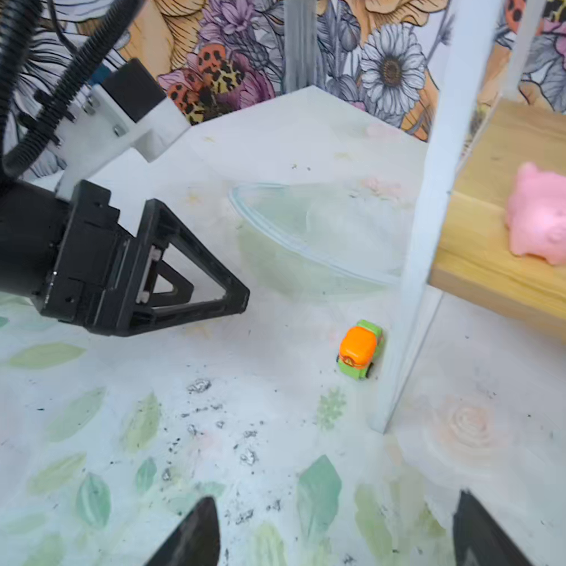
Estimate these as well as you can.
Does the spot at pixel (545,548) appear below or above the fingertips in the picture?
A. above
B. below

B

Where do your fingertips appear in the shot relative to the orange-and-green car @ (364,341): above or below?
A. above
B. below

B

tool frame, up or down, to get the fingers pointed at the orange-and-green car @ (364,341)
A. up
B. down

B

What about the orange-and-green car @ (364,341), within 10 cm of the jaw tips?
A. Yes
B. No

B

